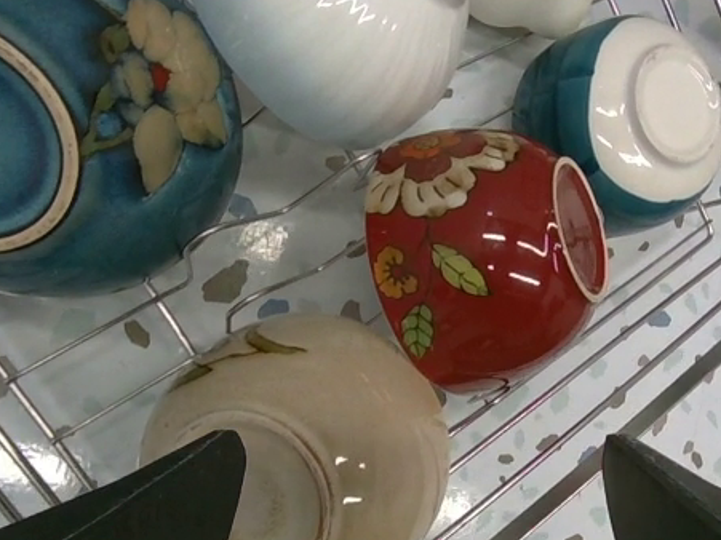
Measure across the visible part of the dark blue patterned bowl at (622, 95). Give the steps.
Actual size: about 10.4 cm
Edge pixels: (560, 40), (700, 194)
Size in the image = sqrt((700 - 560)^2 + (194 - 40)^2) = 208 px
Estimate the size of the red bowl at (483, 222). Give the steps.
Actual size: about 9.8 cm
Edge pixels: (458, 130), (519, 376)
Size in the image = sqrt((519 - 458)^2 + (376 - 130)^2) = 253 px
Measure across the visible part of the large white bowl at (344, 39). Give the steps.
Actual size: about 8.8 cm
Edge pixels: (219, 50), (459, 50)
Size in the image = 459 - 219 = 240 px
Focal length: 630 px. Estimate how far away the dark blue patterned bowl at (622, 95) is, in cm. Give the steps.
Distance = focal length * actual size / size in the image = 630 * 10.4 / 208 = 31.5 cm
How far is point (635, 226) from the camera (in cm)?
32.7
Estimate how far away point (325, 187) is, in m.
0.316
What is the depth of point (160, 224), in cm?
19.6
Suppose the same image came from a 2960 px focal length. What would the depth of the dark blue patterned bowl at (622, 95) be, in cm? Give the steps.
Distance = focal length * actual size / size in the image = 2960 * 10.4 / 208 = 148.0 cm
